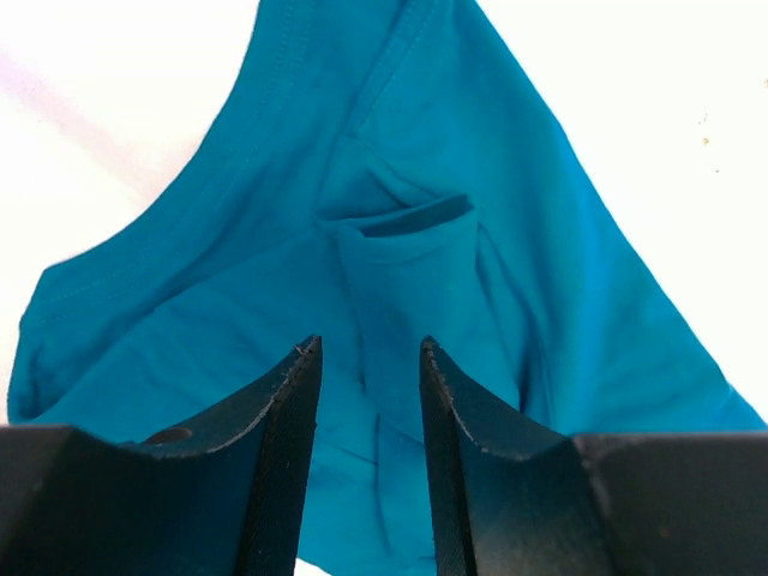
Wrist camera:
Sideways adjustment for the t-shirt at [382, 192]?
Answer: 0.5 centimeters right, approximately.
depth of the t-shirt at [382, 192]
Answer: About 19.2 centimeters.
